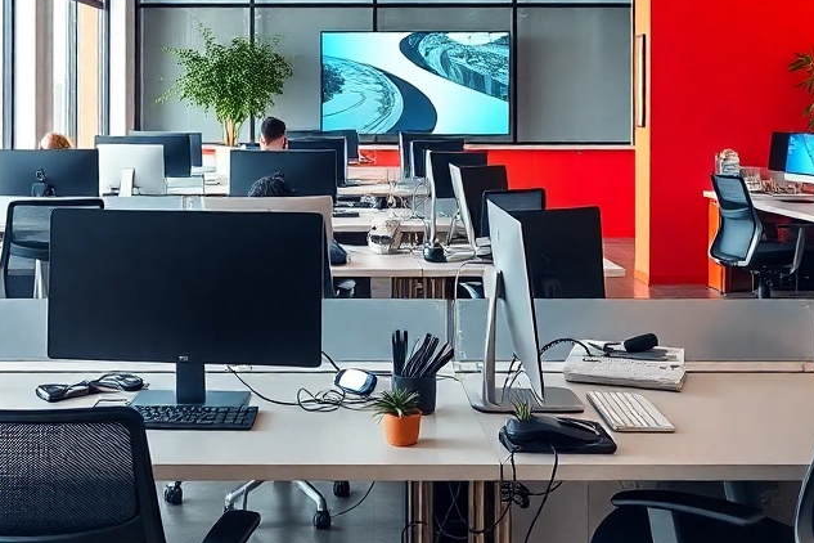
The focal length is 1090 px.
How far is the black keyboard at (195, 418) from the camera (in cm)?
254.7
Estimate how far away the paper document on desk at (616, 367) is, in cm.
296.9
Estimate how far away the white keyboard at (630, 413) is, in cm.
260.0
